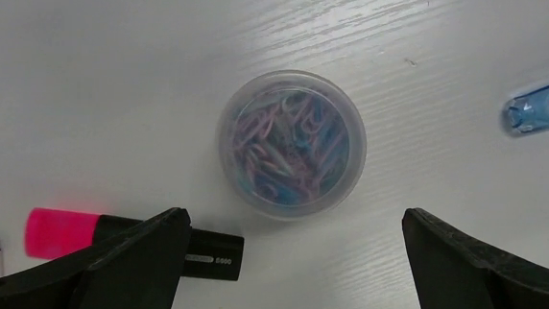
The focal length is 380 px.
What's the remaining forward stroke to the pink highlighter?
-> 10mm
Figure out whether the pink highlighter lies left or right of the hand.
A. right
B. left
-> B
